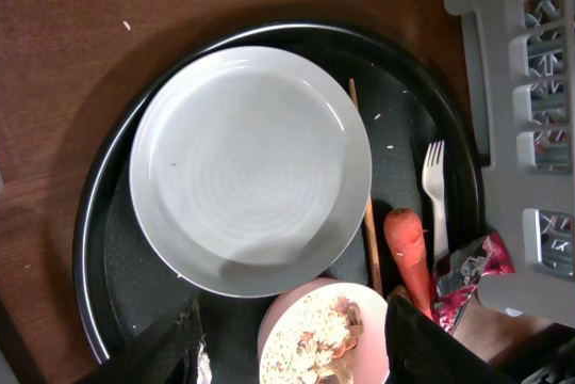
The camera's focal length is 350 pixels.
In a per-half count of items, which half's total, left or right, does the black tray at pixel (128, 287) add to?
Left
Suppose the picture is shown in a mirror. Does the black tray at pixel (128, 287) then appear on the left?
No
